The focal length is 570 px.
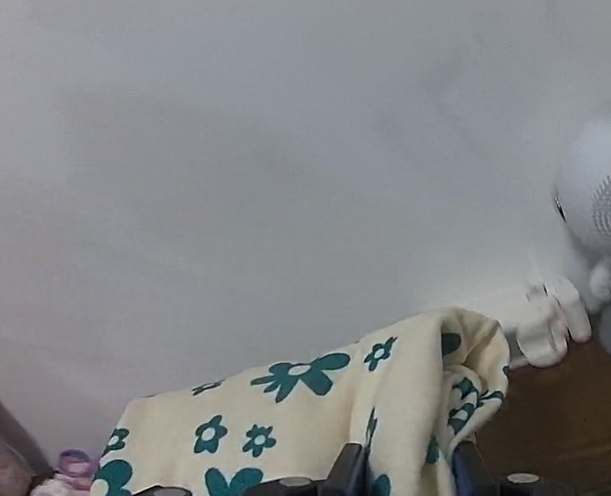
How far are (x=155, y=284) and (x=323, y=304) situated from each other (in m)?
0.13

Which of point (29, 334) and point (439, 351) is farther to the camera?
point (29, 334)

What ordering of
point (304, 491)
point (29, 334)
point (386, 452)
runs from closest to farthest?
point (304, 491)
point (386, 452)
point (29, 334)

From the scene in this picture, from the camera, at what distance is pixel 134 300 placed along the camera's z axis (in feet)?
1.46

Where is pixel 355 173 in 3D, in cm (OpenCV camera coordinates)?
(3.0, -4.7, 35.4)

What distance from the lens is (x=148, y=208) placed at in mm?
403

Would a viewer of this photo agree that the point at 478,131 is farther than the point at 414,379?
Yes

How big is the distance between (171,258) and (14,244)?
0.517 feet

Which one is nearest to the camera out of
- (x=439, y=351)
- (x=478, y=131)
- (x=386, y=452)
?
(x=386, y=452)

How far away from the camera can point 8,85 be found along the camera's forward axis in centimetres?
38.3

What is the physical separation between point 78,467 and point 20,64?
0.35 metres

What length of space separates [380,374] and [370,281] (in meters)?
0.24

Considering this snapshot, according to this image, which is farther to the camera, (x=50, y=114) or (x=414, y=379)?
(x=50, y=114)

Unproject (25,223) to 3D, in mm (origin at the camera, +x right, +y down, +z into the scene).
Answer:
(-234, -26, 437)

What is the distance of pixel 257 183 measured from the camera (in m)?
0.37

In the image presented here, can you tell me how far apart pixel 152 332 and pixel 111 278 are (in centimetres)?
5.6

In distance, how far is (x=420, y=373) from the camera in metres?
0.14

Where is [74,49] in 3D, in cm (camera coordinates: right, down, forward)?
(-16.3, -13.9, 36.0)

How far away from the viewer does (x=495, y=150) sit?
32.5cm

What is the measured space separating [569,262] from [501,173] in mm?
76

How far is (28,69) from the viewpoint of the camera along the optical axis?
0.37 metres

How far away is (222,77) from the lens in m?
0.35

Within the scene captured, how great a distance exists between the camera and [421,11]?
300 mm
